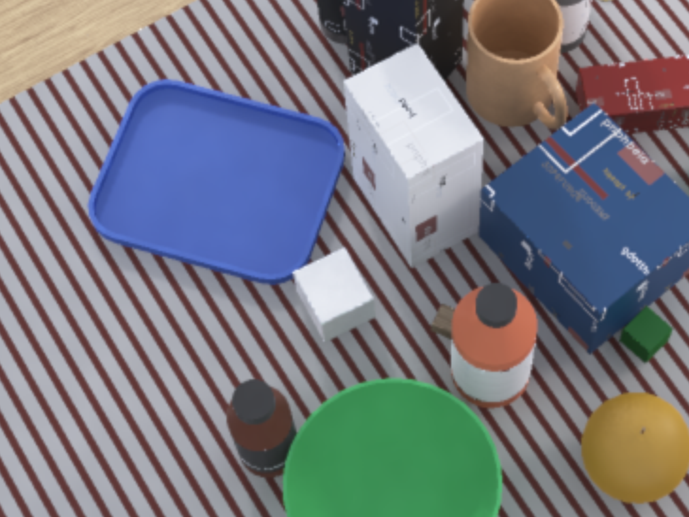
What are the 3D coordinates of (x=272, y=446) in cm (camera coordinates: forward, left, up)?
(119.0, 5.2, -13.7)

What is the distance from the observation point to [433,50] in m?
1.314

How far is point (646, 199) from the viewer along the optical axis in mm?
1237

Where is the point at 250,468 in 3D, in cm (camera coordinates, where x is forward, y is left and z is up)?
(125.2, 7.2, -16.2)

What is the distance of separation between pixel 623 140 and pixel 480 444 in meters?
0.264

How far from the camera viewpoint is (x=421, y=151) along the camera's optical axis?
117.8 centimetres

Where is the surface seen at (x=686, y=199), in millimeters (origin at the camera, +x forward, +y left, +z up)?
(1235, -264, 46)

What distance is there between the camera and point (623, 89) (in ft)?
4.375

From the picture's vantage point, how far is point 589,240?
4.021 ft

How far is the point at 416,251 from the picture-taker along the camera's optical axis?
4.256ft

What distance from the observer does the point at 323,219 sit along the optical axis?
134.3 cm

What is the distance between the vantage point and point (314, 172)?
1359 mm

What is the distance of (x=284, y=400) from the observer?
3.900 feet
